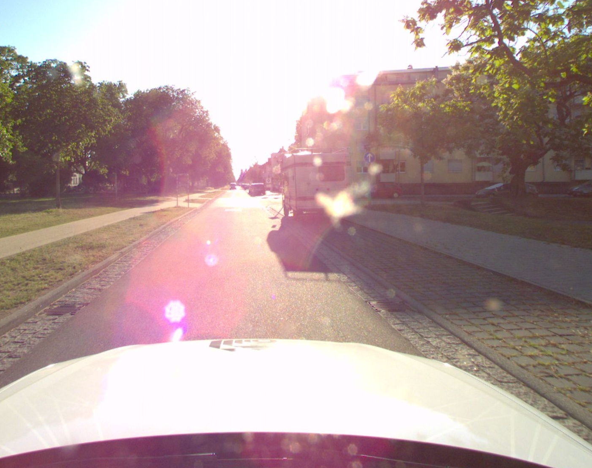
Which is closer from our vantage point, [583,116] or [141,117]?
[583,116]

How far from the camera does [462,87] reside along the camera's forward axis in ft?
81.3

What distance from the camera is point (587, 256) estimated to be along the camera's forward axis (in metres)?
8.30

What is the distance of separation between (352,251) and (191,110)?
4006 centimetres

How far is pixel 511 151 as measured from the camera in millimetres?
28895

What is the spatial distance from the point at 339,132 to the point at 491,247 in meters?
44.8

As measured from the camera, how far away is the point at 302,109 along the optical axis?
60.5 metres

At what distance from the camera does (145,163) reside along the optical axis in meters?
36.4

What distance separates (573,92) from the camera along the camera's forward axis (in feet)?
91.9

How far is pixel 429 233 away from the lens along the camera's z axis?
11.9 metres

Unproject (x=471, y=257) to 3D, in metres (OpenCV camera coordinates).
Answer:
(3.28, 0.39, 8.57)

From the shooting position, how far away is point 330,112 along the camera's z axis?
171ft

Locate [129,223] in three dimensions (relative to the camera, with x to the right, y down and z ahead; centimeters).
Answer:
(-623, -36, 1463)

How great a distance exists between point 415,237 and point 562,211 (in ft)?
61.3

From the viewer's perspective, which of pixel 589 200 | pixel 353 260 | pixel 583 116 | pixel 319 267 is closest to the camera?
pixel 319 267

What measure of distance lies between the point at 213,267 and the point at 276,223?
8.46 meters

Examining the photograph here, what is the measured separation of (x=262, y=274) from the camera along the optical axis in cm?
717

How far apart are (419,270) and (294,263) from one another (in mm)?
2203

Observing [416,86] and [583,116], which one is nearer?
[583,116]

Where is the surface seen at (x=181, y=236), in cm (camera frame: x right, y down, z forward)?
(-340, 9, 1187)

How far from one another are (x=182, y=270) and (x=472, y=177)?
51195 millimetres

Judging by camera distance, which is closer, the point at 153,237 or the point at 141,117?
the point at 153,237

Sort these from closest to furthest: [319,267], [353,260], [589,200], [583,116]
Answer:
[319,267] < [353,260] < [583,116] < [589,200]
